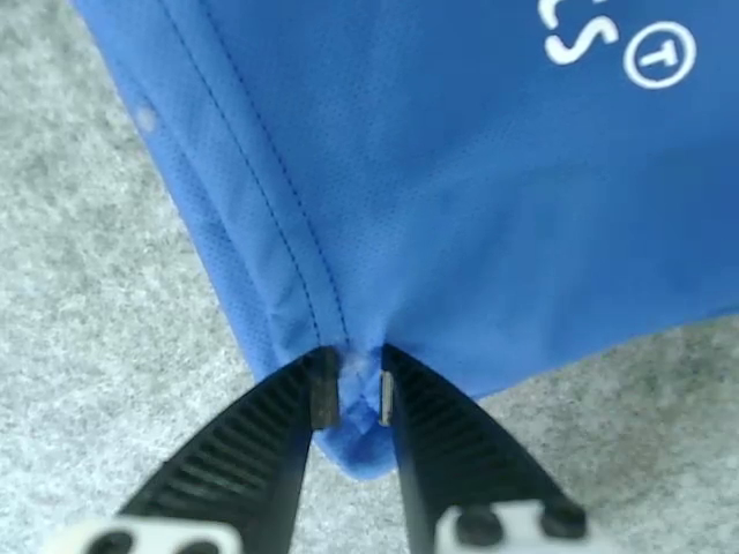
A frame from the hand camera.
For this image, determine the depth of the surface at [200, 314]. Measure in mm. Roughly 126 millimetres.
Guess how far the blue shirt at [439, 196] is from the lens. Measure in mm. Approximately 111 millimetres.
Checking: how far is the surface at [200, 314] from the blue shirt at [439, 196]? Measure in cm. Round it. About 6 centimetres.
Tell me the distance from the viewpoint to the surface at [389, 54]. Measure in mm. 94 millimetres.
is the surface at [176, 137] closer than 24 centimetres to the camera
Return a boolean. True
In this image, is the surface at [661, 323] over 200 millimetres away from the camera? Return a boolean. False
